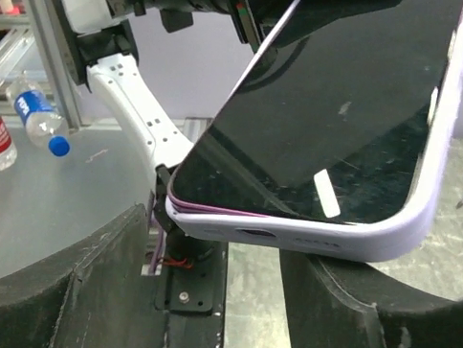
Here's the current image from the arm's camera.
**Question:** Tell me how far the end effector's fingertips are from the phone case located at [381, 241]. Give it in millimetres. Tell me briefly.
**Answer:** The phone case located at [381, 241] is located 71 mm from the end effector's fingertips.

